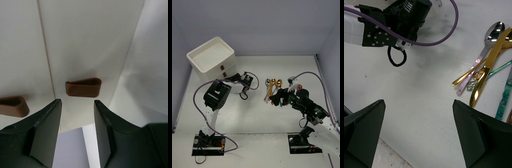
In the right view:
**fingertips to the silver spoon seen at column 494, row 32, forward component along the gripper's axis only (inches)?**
Still 9.4 inches.

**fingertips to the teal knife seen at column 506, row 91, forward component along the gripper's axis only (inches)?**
Still 4.1 inches.

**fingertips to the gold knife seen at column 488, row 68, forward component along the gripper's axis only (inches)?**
Still 6.4 inches.

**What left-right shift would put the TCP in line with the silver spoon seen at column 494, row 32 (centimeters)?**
Close to 18.8 centimeters right.

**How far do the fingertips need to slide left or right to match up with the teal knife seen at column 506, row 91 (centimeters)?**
That's 19.5 centimeters right.

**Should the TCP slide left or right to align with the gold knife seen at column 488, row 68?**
Right, that's it.

